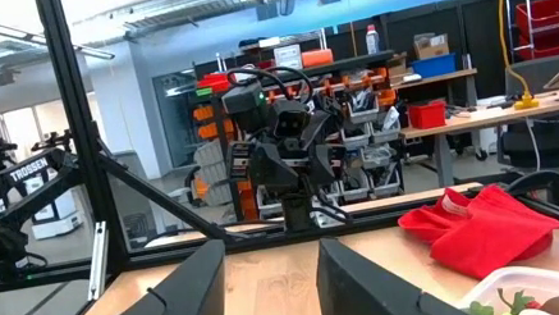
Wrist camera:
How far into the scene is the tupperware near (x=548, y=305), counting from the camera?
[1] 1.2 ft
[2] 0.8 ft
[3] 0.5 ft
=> 1
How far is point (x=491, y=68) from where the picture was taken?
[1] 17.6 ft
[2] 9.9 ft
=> 1
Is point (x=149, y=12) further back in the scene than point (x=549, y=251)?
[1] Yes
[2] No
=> 1
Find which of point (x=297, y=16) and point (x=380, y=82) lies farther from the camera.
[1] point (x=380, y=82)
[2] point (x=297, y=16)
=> 2
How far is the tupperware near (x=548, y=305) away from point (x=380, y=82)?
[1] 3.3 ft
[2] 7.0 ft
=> 2
